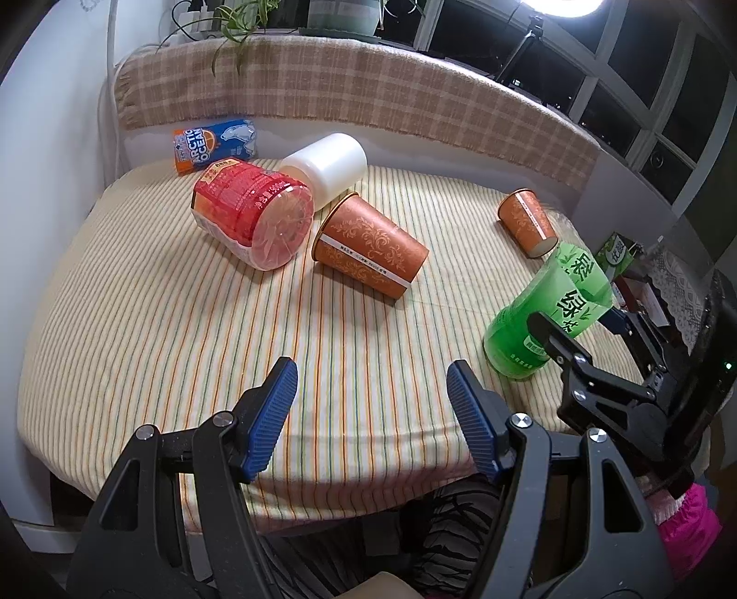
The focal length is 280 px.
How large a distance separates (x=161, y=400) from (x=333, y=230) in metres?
0.186

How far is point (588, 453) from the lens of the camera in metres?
0.051

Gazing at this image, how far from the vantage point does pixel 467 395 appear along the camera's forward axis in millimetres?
88

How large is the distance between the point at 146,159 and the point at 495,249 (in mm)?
579

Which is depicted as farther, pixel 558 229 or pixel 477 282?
pixel 558 229

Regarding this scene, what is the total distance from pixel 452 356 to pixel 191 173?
401 millimetres

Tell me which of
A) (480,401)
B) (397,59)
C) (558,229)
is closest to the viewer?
(480,401)

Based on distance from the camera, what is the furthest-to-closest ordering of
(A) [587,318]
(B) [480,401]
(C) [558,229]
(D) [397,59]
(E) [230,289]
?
(C) [558,229]
(D) [397,59]
(E) [230,289]
(A) [587,318]
(B) [480,401]

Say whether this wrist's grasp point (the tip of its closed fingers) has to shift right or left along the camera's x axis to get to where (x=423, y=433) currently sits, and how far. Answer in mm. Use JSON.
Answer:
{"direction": "right", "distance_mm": 38}

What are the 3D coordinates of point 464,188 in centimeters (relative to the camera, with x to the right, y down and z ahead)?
(15.8, -17.3, 44.0)

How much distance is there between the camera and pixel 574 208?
0.543 m

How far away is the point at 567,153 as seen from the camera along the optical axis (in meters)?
0.415

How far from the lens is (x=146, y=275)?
0.683 feet

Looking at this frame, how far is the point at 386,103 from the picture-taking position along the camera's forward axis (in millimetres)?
350

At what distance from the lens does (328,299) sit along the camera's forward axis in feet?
0.790

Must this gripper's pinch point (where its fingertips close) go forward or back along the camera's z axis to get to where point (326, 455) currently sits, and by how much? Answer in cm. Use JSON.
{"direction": "forward", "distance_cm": 3.0}

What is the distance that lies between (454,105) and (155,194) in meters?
0.450

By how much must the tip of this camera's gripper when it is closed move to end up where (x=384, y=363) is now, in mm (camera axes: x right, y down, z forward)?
(11, 21, 84)

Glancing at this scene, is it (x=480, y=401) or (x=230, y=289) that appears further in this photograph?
(x=230, y=289)

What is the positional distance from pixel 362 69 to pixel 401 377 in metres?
0.387

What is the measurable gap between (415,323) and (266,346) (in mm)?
126

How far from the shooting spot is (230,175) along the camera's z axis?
20.2 centimetres

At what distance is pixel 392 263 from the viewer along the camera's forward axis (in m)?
0.220

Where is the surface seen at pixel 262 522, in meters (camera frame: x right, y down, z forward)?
(-0.073, 0.154, 0.132)

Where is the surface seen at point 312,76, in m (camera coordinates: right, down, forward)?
(-0.081, -0.298, 0.305)

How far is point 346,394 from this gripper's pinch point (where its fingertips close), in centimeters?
7.5

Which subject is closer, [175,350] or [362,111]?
[175,350]
